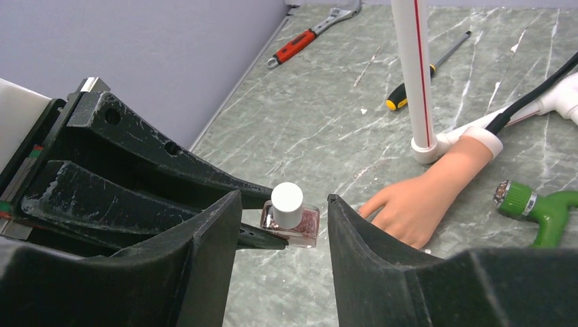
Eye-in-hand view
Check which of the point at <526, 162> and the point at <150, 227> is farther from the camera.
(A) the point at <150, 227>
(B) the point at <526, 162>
B

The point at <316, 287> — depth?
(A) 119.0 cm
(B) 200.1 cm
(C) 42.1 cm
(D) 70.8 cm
C

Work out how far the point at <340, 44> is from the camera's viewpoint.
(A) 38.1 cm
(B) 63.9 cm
B

